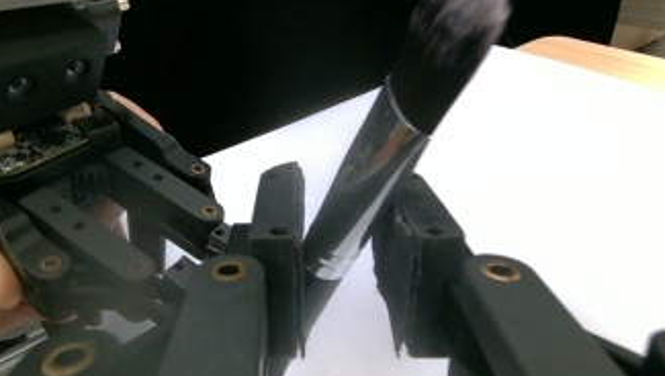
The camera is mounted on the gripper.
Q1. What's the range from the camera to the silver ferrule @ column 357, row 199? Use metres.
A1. 0.082 metres

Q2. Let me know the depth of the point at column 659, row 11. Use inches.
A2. 54.5 inches

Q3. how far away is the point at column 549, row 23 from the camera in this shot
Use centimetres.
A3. 107.5 centimetres

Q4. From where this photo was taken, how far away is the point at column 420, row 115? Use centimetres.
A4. 6.8 centimetres

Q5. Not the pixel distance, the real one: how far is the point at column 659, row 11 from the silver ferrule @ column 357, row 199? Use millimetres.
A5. 1710 millimetres

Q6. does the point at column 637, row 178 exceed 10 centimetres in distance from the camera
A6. Yep

